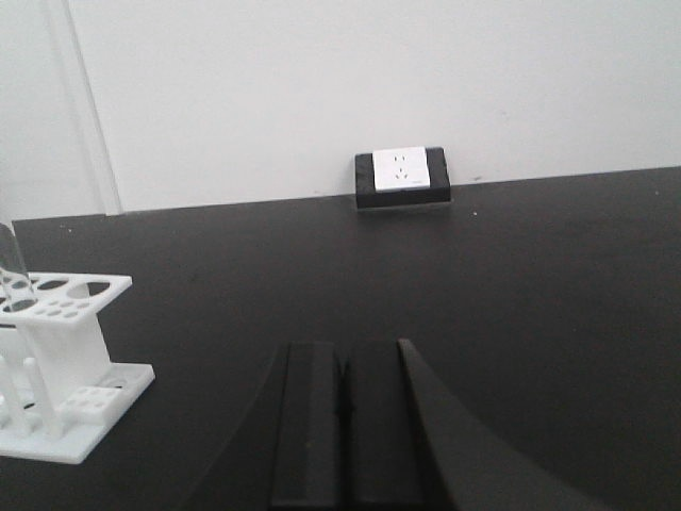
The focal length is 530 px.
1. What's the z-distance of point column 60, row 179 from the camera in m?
Around 0.919 m
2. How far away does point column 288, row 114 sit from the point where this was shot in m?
Around 0.868 m
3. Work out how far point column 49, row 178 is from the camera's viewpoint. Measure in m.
Around 0.919 m
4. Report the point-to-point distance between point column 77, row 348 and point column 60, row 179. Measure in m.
Around 0.615 m
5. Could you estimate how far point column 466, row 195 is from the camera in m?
Around 0.815 m
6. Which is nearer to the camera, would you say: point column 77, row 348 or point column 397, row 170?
Point column 77, row 348
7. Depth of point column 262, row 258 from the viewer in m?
Around 0.668 m
